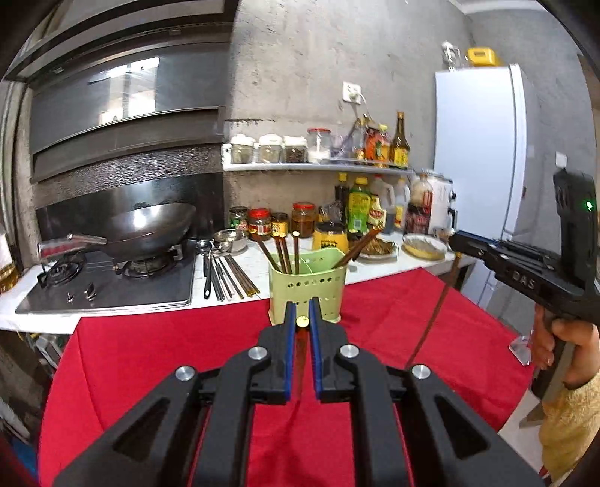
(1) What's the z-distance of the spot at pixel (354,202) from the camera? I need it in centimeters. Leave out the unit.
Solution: 94.7
